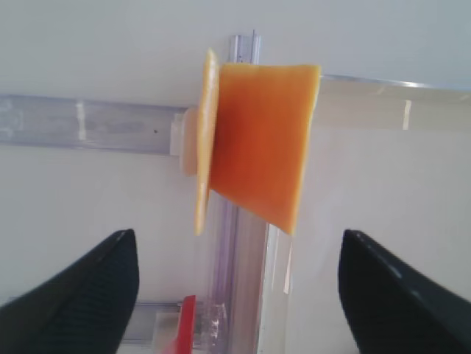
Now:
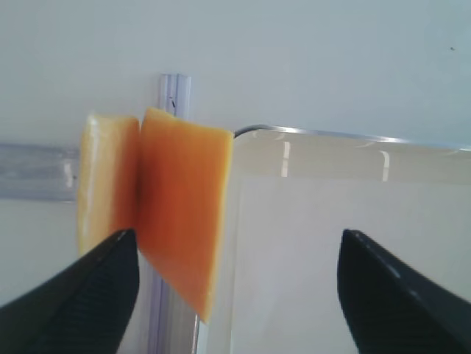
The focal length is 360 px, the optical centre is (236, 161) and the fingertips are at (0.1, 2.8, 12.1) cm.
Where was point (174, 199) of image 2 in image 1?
[257, 137]
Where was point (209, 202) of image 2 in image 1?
[295, 131]
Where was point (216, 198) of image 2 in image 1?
[303, 125]
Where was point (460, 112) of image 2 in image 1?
out of view
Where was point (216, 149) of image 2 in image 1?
[304, 82]
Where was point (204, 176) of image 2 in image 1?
[290, 109]
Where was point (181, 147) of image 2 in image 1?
[265, 88]
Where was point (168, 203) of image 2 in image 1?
[249, 141]
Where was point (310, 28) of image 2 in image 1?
out of view
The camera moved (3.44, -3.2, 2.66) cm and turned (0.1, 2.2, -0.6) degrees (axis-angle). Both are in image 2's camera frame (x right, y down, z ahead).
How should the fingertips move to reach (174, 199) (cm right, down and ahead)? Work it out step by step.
Match in image 1: (257, 137)
Lens distortion: small
Corrected for the turn = (257, 137) rotated by (-0.1, -2.2, 0.6) degrees = (243, 138)
Parallax in x = 243 - 174 = 69 px
Pixels from centre = 243 - 236 = 7 px
Depth = (focal length * move right - pixels from centre * move ahead) / parallax = (360 * 3.44 - 7 * 2.66) / 69 = (1238.4 - 18.62) / 69 = 1219.78 / 69 = 17.7 cm
Right of the camera = (x - centre x) * depth / focal length = (174 - 236) * 17.7 / 360 = -3.0 cm
Down from the camera = (y - centre y) * depth / focal length = (199 - 161) * 17.7 / 360 = 1.9 cm
From the fingertips = (right, down, depth) - fingertips = (-3.0, 1.9, 17.7) - (0.1, 2.8, 12.1) = (-3.1, -0.9, 5.6) cm
Would closing now pinch that exact spot? no
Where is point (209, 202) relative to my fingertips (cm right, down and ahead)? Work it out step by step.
Match in image 1: (295, 131)
Lens distortion: small
Corrected for the turn = (295, 131) rotated by (-0.1, -2.2, 0.6) degrees = (281, 132)
Parallax in x = 281 - 209 = 72 px
Pixels from centre = 281 - 236 = 45 px
Depth = (focal length * move right - pixels from centre * move ahead) / parallax = (360 * 3.44 - 45 * 2.66) / 72 = (1238.4 - 119.7) / 72 = 1118.7 / 72 = 15.5 cm
Right of the camera = (x - centre x) * depth / focal length = (209 - 236) * 15.5 / 360 = -1.2 cm
Down from the camera = (y - centre y) * depth / focal length = (202 - 161) * 15.5 / 360 = 1.8 cm
From the fingertips = (right, down, depth) - fingertips = (-1.2, 1.8, 15.5) - (0.1, 2.8, 12.1) = (-1.3, -1.0, 3.4) cm
Would closing now pinch that exact spot? no
